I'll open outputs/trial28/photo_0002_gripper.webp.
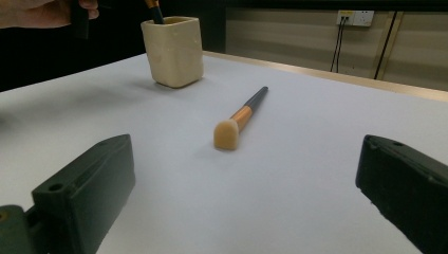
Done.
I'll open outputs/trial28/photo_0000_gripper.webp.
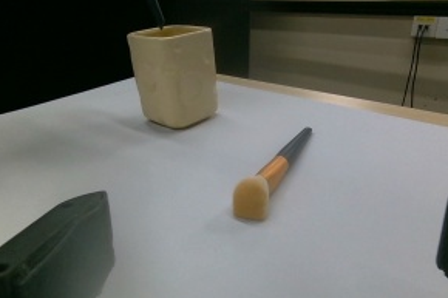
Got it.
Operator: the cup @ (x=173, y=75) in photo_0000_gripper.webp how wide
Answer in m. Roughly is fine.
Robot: 0.10 m.
